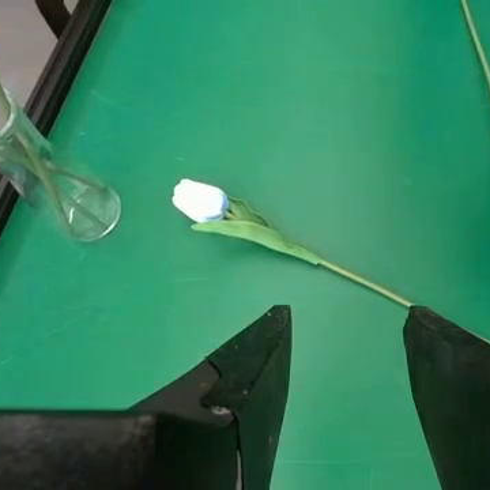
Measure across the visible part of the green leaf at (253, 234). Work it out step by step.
Actual size ≈ 9.3 cm
Endpoints: (208, 221), (312, 251)
Size in pixels = √((312 − 208)² + (251 − 221)²) = 108 px
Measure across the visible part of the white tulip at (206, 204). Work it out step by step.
Actual size ≈ 4.8 cm
Endpoints: (174, 196), (226, 209)
Size in pixels = √((226 − 174)² + (209 − 196)²) = 54 px
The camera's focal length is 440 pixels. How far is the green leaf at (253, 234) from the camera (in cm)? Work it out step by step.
Distance = focal length × actual size / size in pixels = 440 × 9.3 / 108 = 37.9 cm
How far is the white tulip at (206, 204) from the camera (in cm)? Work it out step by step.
Distance = focal length × actual size / size in pixels = 440 × 4.8 / 54 = 39.1 cm
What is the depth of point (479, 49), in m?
0.473
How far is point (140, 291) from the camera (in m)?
0.386
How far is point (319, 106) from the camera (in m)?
0.452
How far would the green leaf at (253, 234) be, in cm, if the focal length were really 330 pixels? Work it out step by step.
Distance = focal length × actual size / size in pixels = 330 × 9.3 / 108 = 28.4 cm
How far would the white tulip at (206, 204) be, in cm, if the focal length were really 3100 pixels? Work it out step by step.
Distance = focal length × actual size / size in pixels = 3100 × 4.8 / 54 = 275.6 cm
